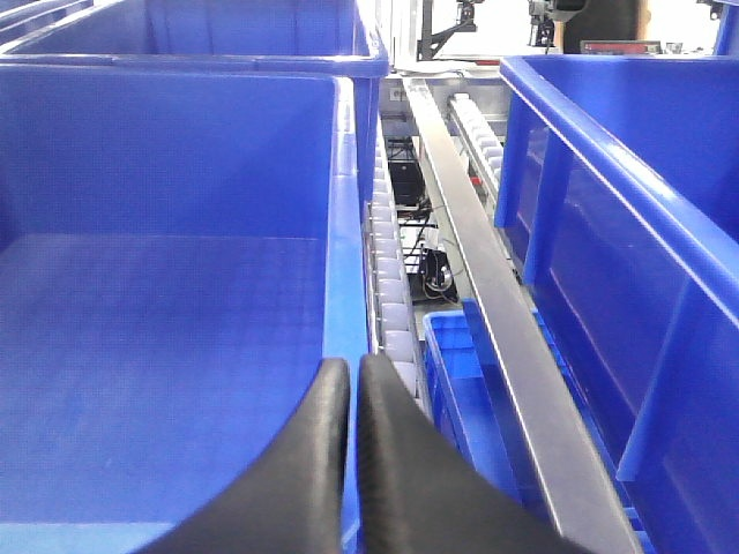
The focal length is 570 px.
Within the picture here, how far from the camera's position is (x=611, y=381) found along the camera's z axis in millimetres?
363

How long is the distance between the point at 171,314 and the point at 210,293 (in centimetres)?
3.8

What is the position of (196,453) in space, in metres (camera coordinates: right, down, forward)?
(-0.096, 0.120, 0.345)

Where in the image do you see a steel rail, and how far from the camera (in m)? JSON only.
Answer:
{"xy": [498, 299], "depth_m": 0.440}

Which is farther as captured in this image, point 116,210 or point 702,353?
point 116,210

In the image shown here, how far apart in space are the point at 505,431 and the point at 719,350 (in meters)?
0.141

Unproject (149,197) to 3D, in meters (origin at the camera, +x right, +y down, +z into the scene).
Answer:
(-0.193, -0.051, 0.536)

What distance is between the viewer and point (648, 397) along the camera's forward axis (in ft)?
0.976

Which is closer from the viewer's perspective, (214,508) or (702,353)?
(214,508)

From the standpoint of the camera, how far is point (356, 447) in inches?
4.36

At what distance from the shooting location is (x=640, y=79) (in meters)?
0.516

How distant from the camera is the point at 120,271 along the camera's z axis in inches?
20.13

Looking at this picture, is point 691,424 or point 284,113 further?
point 284,113

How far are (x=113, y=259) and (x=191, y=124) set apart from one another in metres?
0.145

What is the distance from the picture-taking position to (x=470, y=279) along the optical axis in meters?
0.470

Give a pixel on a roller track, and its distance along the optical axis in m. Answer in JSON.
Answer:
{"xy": [387, 254], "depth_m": 0.565}

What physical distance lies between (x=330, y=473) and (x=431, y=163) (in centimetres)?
64.3

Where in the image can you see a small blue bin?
(462,381)

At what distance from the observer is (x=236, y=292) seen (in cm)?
48.9

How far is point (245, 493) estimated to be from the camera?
0.069 metres
